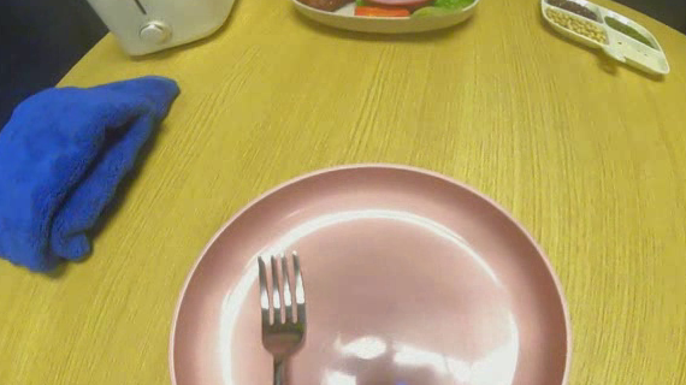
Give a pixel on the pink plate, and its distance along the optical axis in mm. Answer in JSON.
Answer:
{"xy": [473, 230], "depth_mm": 215}

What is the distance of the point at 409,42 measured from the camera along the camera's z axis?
36.2 cm

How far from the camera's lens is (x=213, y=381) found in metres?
0.182

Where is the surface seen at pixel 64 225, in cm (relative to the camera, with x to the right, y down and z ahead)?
(-19.0, 1.6, 22.4)

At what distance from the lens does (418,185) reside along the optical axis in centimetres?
22.4

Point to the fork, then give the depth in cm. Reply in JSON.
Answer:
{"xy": [281, 326], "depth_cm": 20.1}

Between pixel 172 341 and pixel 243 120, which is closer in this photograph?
pixel 172 341

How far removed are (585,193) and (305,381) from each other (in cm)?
23.7

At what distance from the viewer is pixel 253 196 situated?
264 mm

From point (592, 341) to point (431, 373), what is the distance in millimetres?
106

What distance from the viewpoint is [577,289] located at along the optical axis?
0.207 metres

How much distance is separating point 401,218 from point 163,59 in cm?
34.3

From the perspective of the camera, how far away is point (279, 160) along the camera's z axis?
0.924 ft

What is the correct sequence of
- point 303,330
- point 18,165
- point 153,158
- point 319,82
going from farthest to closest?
point 319,82, point 153,158, point 18,165, point 303,330

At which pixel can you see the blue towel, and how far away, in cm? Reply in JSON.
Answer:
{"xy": [58, 170], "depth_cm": 22.1}

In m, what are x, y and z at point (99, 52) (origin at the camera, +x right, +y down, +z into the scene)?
(-0.317, -0.249, 0.444)

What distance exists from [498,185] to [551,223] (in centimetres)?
4.5

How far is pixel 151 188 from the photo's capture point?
27.9 centimetres

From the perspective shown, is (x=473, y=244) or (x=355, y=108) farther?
(x=355, y=108)

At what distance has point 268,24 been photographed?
1.342ft

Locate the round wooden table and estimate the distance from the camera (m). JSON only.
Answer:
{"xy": [473, 144], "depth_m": 0.277}

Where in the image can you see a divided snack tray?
(604, 30)
